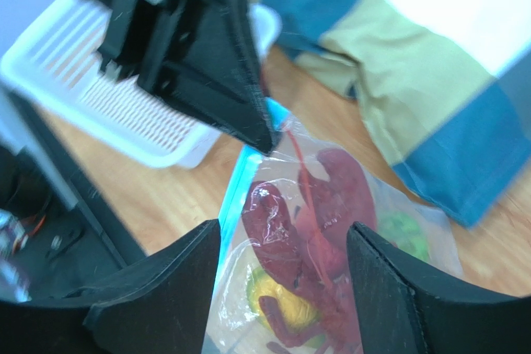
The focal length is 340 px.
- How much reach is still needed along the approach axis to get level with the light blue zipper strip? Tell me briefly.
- The light blue zipper strip: 0.068 m.
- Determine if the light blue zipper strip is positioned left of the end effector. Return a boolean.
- True
